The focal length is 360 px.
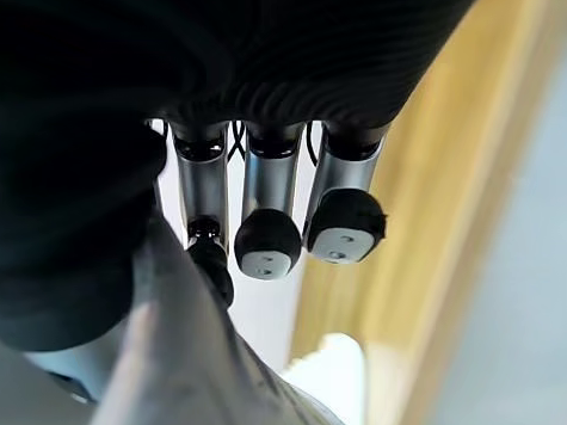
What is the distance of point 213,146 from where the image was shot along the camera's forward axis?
11.4cm

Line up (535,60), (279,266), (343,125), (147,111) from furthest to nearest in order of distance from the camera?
(535,60)
(279,266)
(343,125)
(147,111)

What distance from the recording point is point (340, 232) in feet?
0.38

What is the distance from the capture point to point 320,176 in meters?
0.12

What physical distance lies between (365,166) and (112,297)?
8.7cm

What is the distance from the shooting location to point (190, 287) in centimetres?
6.9

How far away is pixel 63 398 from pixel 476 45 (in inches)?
9.86

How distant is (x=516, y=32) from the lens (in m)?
0.19

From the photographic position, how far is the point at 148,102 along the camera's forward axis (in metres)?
0.05

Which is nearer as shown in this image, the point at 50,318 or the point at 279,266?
the point at 50,318

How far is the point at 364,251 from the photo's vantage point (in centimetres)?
12.2

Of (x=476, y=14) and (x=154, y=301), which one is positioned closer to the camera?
(x=154, y=301)

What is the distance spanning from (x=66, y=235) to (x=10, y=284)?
0.01 m

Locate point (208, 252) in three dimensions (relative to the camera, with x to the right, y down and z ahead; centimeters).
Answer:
(-2.7, 1.4, 12.6)

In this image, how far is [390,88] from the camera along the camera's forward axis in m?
0.08

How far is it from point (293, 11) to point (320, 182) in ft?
0.25

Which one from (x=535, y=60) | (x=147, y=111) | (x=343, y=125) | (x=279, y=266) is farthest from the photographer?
(x=535, y=60)

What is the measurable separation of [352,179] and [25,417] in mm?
103

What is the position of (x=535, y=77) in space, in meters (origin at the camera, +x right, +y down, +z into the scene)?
(0.121, -0.065, 0.198)

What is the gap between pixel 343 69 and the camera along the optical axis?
6.8 cm

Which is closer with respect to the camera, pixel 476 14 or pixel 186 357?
pixel 186 357

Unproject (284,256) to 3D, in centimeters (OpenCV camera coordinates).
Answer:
(0.0, 1.6, 13.1)

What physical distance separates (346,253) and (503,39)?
0.497ft
